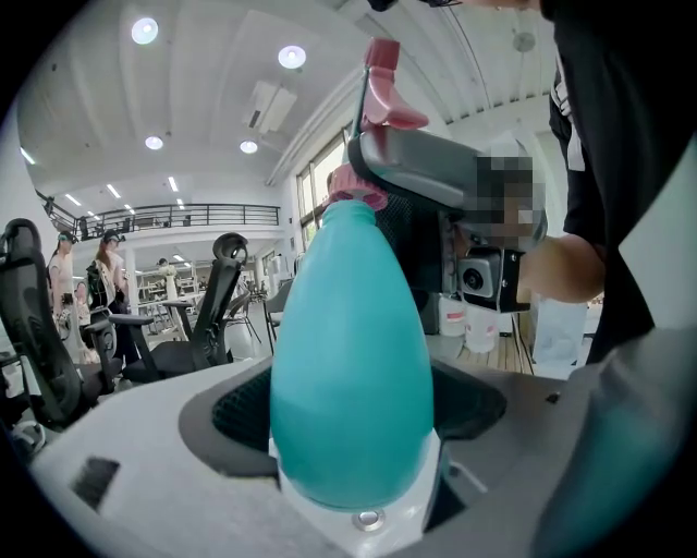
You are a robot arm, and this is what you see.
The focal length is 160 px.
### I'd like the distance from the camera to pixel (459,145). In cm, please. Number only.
6.1

